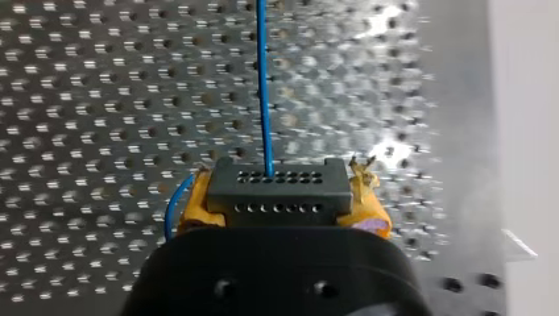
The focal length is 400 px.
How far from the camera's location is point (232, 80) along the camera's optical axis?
0.286 m

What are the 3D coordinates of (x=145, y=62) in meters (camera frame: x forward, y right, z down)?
(0.282, -0.096, -0.076)

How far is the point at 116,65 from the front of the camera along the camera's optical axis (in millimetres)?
284

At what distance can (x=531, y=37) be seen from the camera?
31.2 centimetres

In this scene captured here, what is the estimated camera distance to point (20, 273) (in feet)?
0.979

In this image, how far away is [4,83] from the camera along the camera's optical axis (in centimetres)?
28.2

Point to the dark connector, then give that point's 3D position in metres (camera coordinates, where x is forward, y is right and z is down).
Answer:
[277, 188], at (0.121, -0.001, 0.006)

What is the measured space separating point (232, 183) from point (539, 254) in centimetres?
32.0

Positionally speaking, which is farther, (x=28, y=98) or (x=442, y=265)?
(x=442, y=265)

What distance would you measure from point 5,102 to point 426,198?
317mm

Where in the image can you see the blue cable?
(264, 84)

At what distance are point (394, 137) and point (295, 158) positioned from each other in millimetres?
77

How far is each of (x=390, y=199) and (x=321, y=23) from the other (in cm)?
14.2

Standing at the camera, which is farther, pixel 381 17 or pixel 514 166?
pixel 514 166

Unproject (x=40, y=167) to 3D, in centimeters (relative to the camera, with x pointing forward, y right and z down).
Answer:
(28.9, -17.5, -0.1)

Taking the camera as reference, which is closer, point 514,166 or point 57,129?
point 57,129

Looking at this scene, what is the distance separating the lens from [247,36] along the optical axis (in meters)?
0.284

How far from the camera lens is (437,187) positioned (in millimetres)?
309

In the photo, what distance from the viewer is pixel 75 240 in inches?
11.70
